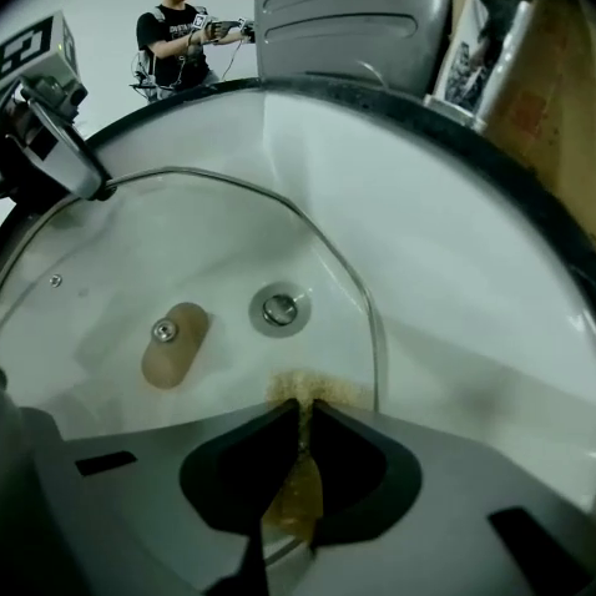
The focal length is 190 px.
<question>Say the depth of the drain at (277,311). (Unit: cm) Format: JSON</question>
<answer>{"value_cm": 17.9}</answer>
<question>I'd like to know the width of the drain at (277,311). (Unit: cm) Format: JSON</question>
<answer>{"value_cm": 6.0}</answer>
